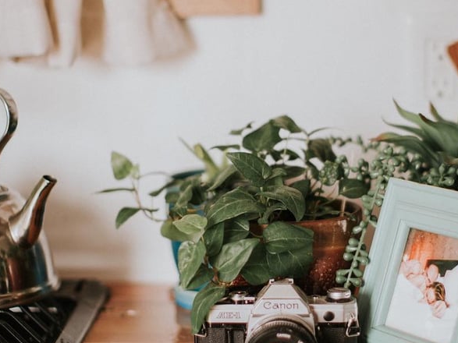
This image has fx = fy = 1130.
camera depth of the terracotta pot located at column 328, row 251 = 105.5 cm
the vintage canon camera located at column 279, row 337–the terracotta pot located at column 328, row 251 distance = 12.5 cm
